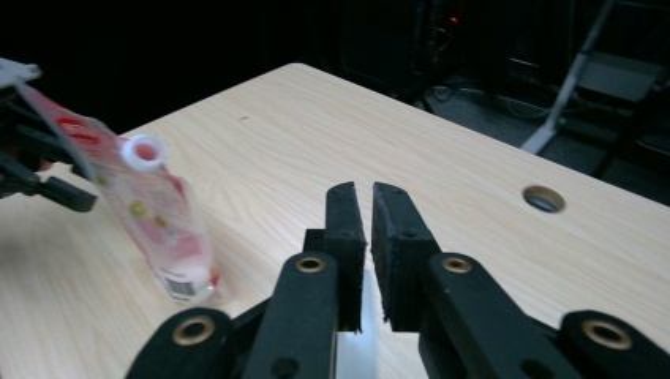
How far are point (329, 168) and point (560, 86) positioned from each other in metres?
1.73

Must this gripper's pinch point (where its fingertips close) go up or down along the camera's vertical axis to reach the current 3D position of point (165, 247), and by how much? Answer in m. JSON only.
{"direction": "down", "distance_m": 0.039}

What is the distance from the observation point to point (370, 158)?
48.8 centimetres

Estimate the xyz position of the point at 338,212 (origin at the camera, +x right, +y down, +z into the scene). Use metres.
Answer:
(0.001, 0.006, 0.090)

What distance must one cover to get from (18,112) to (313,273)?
38.3cm

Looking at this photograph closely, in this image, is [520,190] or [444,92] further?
[444,92]

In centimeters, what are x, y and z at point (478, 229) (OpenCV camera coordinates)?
(16.4, 4.7, 39.1)

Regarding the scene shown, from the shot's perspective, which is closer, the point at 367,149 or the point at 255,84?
the point at 367,149

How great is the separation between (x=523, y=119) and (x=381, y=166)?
4.760 feet

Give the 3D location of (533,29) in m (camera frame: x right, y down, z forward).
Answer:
(0.987, -0.795, 1.692)

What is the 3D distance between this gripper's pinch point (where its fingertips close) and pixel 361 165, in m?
0.37

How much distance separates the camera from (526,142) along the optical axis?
143.2cm

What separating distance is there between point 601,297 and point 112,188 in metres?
0.44

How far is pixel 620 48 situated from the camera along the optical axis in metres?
1.30

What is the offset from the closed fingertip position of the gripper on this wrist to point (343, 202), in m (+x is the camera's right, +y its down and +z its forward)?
(-0.006, -0.003, -0.017)

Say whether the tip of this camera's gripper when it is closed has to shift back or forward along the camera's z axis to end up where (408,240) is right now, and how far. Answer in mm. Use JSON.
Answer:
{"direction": "back", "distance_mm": 36}

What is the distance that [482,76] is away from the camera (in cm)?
173.1

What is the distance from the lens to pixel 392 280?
0.259 ft

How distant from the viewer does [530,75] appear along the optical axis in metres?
1.80

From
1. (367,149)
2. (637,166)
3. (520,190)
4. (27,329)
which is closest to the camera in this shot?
(27,329)

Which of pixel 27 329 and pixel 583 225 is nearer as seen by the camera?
pixel 27 329

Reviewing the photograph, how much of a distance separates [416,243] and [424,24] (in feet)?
6.06

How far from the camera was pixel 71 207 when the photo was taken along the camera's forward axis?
1.008 feet

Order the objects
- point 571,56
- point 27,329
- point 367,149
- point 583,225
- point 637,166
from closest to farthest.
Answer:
point 27,329
point 583,225
point 367,149
point 637,166
point 571,56

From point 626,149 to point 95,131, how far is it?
117.6cm

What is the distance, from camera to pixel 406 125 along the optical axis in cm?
54.6

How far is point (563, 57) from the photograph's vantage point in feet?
5.30
